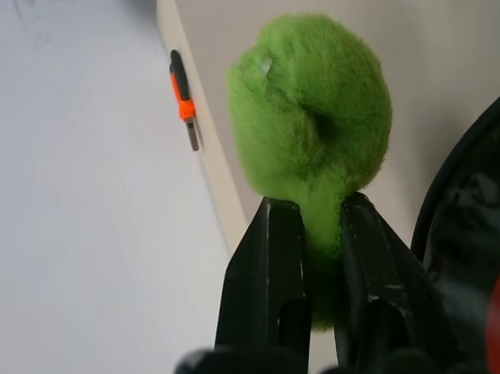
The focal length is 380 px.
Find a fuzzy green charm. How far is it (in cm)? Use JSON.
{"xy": [311, 106], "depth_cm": 7.9}
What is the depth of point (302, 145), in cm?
7.9
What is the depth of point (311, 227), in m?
0.080
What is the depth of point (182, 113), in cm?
53.2
